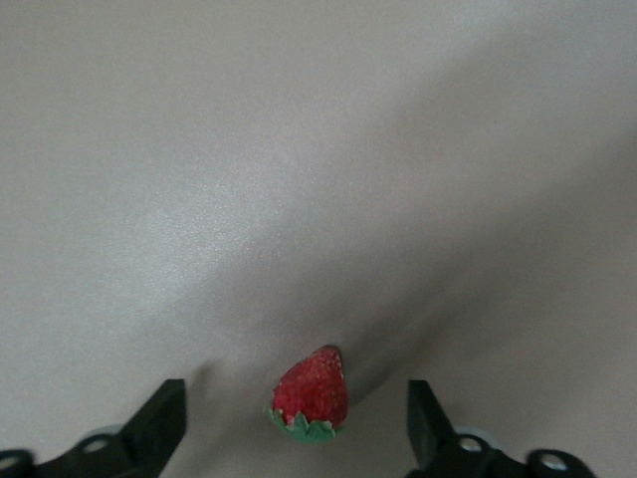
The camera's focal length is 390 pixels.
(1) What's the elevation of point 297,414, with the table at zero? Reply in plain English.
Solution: Its height is 2.3 cm.
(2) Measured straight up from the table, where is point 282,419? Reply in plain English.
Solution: It's 1.9 cm up.
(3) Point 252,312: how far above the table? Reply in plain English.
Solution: It's 0.0 cm up.
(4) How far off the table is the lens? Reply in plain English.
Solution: The camera is at 16.9 cm.
